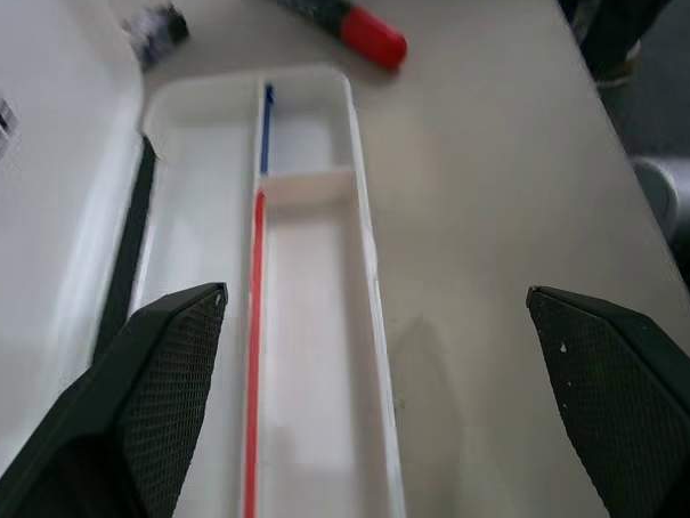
[request] I need to know which is nearer the camera, the small divider seen at (308, 181) or point (170, 100). Return JSON.
[reply] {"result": "small divider seen at (308, 181)"}
[request] how far away is point (176, 357) from the small divider seen at (308, 181)
I need it in cm. Return JSON.
[reply] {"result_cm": 10.4}
[request] farther from camera: point (630, 179) or point (439, 476)? Return JSON.
[reply] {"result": "point (630, 179)"}
[request] depth of point (609, 320)
I need it in cm. Return JSON.
[reply] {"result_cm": 7.4}
[request] Distance, point (439, 476) to point (562, 297), in cm? Return JSON.
[reply] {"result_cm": 6.1}
[request] What is the depth separation between point (176, 357) and point (338, 65), the farther of the two, in cm? Return JSON.
[reply] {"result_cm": 14.4}
